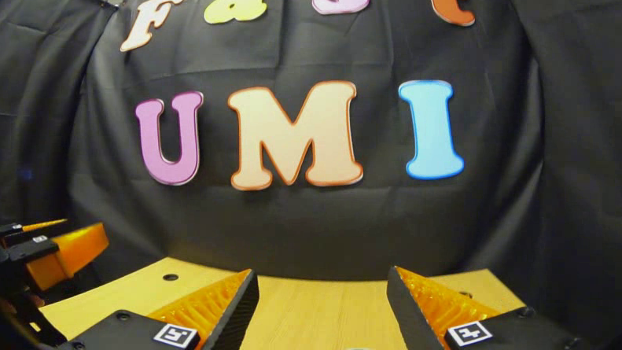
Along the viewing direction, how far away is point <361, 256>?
66.7 cm.
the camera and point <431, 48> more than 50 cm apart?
Yes.
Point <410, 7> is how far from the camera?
60.6 cm.
